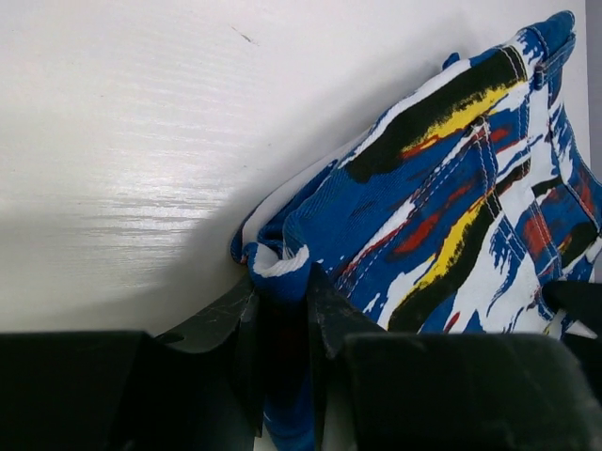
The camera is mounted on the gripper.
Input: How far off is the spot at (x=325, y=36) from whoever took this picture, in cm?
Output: approximately 19 centimetres
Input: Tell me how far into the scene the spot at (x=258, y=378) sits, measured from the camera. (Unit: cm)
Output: approximately 10 centimetres
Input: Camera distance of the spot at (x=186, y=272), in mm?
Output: approximately 139 millimetres
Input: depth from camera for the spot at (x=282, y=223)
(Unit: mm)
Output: approximately 134 millimetres
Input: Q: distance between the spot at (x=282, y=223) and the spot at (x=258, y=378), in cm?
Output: approximately 6 centimetres
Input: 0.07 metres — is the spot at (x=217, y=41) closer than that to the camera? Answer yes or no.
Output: no
